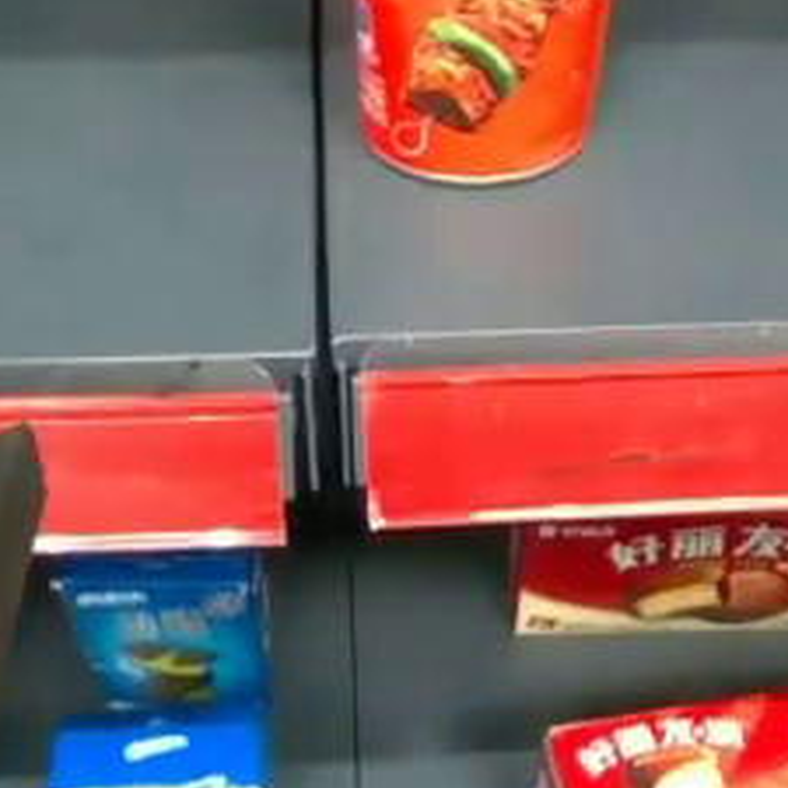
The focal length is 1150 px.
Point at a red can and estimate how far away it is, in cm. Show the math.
Position in the image: (471, 15)
Edge pixels: (358, 29), (607, 29)
Span in the image = 607 - 358 = 249 px
Physical span ≈ 7.3 cm
Distance from the camera = focal length * physical span / span in the image = 1150 * 7.3 / 249 = 33.7 cm
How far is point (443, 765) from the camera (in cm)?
60.9
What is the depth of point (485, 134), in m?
0.339
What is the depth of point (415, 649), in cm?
64.9
